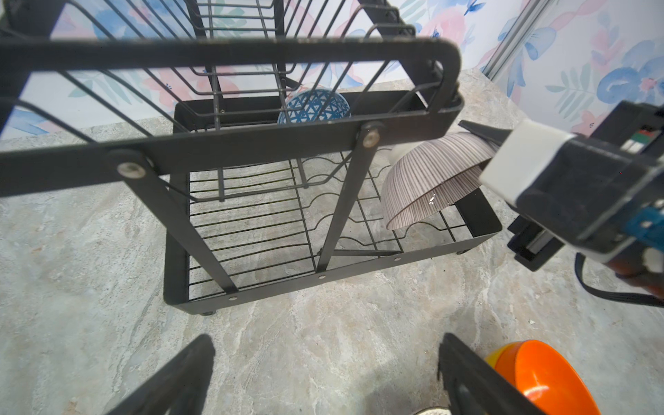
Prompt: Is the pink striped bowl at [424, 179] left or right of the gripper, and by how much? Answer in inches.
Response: Right by 3.0 inches.

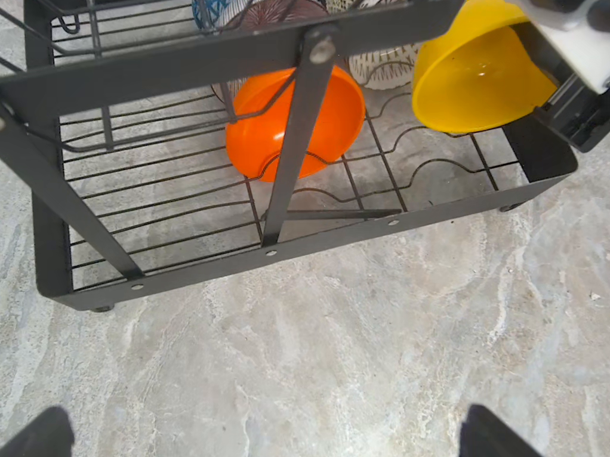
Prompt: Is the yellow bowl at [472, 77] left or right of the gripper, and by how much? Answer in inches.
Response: Right by 6.3 inches.

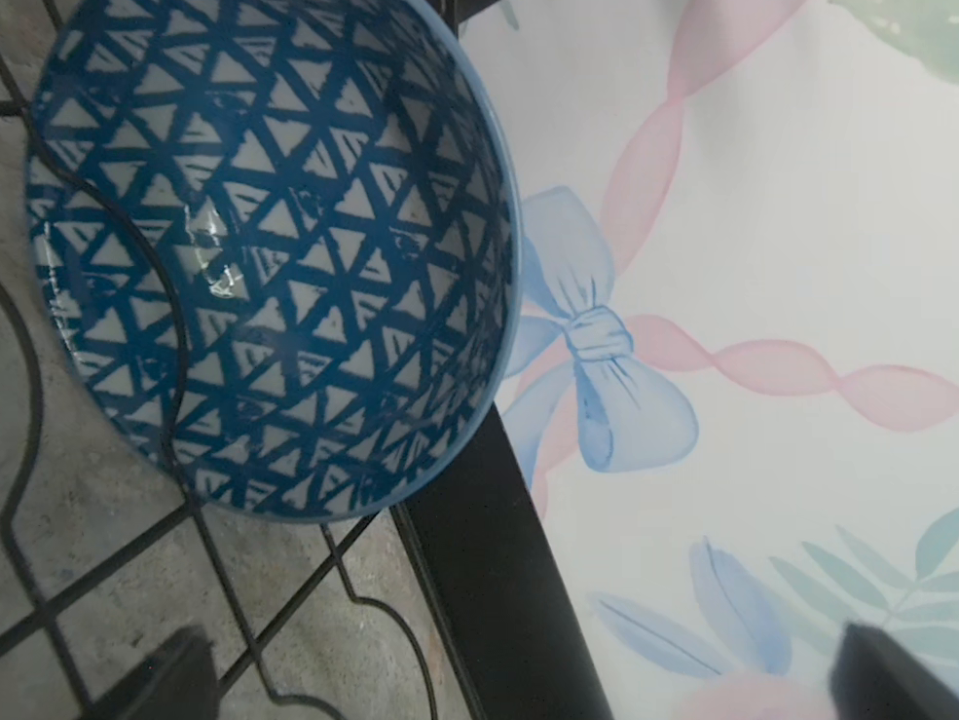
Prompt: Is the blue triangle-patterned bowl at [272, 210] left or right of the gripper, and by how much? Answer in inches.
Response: Left by 2.6 inches.

